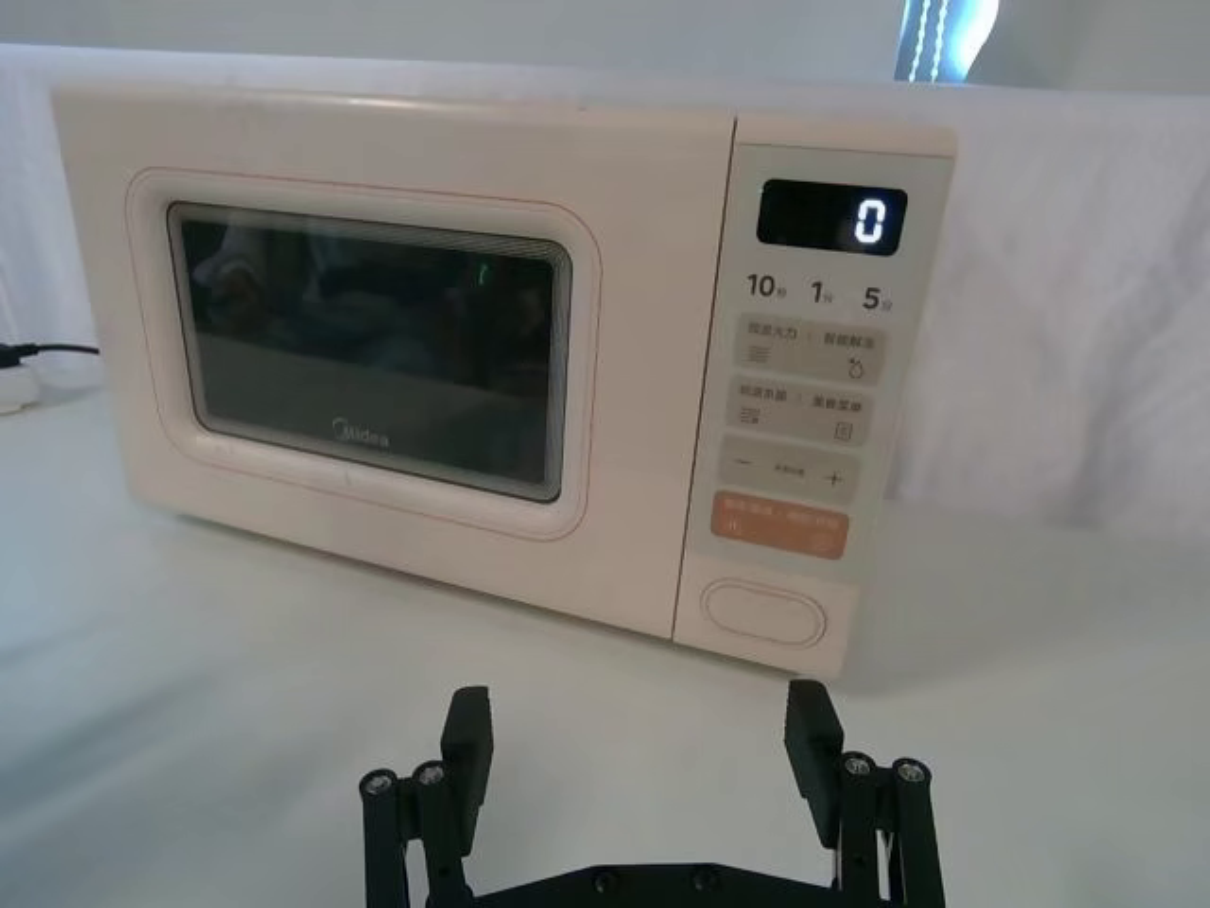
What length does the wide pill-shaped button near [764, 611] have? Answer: 2.3 in
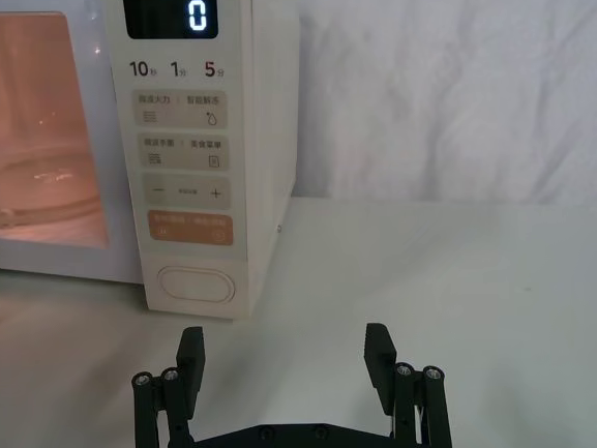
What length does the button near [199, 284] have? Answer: 2.2 in
